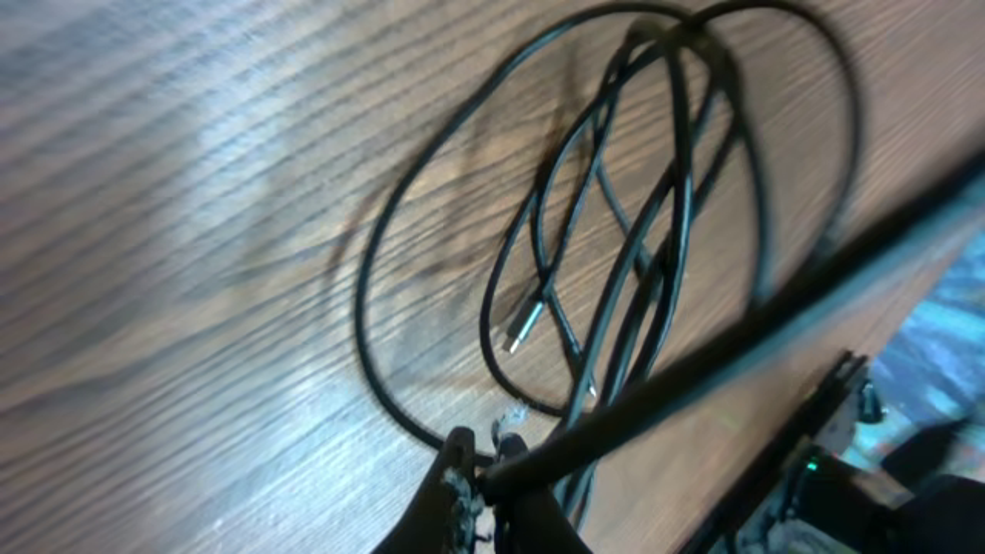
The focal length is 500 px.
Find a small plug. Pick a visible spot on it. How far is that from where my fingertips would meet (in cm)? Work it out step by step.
Where the fingertips would meet: at (489, 455), depth ~ 9.5 cm
Small plug: at (520, 323), depth ~ 25.7 cm
Ahead = object depth - fingertip depth = 25.7 - 9.5 = 16.2 cm
Right of the fingertips ~ 1.4 cm
Down from the fingertips ~ -1.0 cm
Total distance = sqrt(ahead**2 + right**2 + down**2) = sqrt(16.2**2 + 1.4**2 + (-1.0)**2) = 16.3 cm
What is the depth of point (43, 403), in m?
0.155
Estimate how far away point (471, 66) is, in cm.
21.1
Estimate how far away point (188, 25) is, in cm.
15.4
